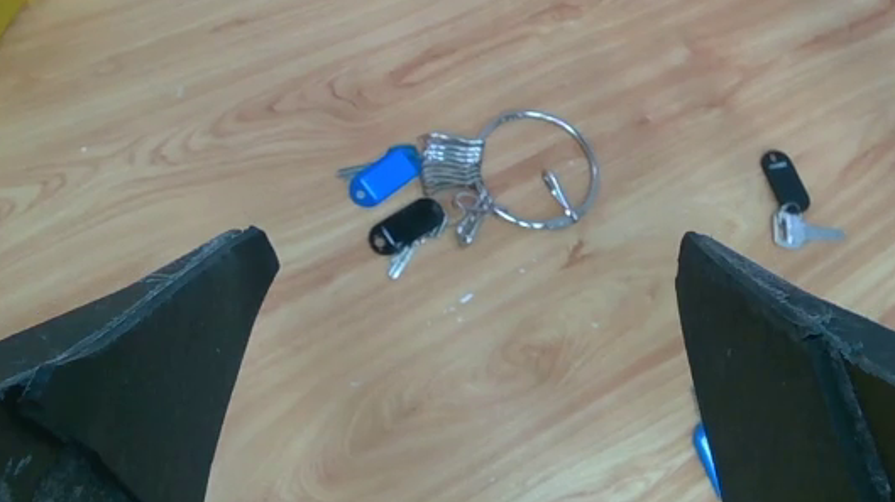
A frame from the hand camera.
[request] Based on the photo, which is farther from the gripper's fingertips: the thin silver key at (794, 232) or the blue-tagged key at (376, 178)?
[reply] thin silver key
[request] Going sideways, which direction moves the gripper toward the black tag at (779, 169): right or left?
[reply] right
